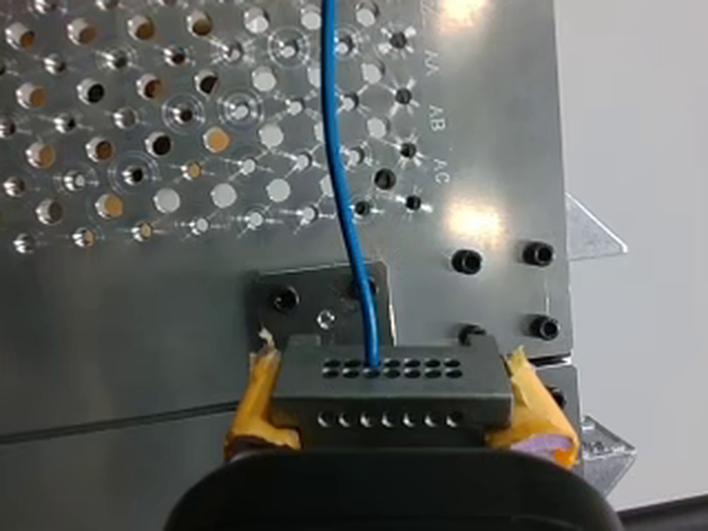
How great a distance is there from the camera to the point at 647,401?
0.314 m

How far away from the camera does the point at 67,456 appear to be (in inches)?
9.80

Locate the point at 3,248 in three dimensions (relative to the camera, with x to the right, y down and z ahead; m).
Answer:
(-0.123, -0.006, 0.240)

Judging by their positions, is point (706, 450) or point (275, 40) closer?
point (275, 40)

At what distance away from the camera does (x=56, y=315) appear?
24.4cm

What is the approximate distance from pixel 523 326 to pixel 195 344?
0.421ft

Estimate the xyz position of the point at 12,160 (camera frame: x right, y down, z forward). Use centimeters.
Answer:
(-11.8, -3.6, 23.8)

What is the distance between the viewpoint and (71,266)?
0.243 m

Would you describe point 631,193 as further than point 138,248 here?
Yes

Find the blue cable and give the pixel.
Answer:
(339, 169)

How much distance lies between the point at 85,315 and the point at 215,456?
0.234 ft

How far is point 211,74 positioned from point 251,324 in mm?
92

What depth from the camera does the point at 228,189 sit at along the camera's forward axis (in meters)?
0.247

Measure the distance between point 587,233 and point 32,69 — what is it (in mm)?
221

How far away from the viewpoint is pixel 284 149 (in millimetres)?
248

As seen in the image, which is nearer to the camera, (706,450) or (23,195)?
(23,195)

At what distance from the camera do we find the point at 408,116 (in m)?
0.252

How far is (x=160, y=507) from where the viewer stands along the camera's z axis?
0.836 feet
